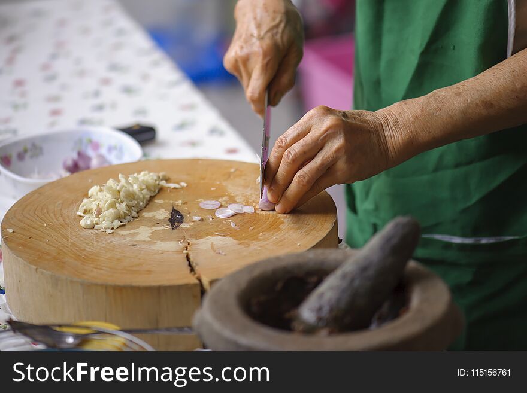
Q1. What's the depth of the metal utensil at (74, 340) in this frame? Tell me briefly.
A1. Close to 85.5 centimeters.

Q2. Need depth of the knife at (264, 142) from the camera. Tell me briefly.
A2. Around 107.8 centimeters.

Q3. How far does the camera sit from the surface at (508, 183)? Tell me briefly.
A3. I'd say 121.7 centimeters.

Q4. please estimate depth for the stone pestle
Tell me briefly.
A4. 76.9 centimeters, roughly.

Q5. the surface at (329, 316) or the surface at (127, 317) nearer to camera
Tell me briefly.
A5. The surface at (329, 316) is the nearer one.

